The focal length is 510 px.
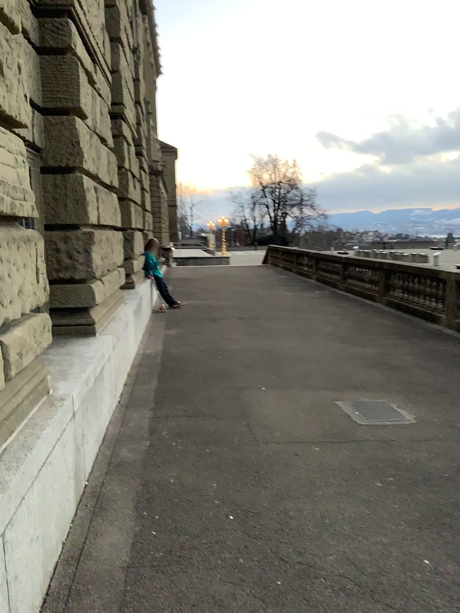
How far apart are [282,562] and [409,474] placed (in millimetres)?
1448

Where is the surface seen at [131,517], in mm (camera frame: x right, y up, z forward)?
(-582, -1303, 3055)

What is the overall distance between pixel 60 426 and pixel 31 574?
2.37 ft

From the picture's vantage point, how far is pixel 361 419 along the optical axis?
4.72m

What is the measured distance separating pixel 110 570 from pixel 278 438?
197cm

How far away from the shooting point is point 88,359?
4.11 m

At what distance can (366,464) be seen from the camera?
381 centimetres

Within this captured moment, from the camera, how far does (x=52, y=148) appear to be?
4.49 metres

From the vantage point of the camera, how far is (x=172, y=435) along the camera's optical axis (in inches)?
167

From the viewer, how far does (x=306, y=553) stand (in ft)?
9.02

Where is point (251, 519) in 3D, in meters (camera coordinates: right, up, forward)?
(0.14, -1.32, 3.06)

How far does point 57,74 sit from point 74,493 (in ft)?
11.9

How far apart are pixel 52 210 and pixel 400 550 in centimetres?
375

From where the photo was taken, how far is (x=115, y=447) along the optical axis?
13.1 ft

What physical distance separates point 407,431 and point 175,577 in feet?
8.77

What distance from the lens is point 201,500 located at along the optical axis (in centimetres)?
326

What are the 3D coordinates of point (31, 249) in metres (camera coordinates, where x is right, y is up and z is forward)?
(-1.05, 0.27, 2.70)

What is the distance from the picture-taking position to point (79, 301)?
15.5ft
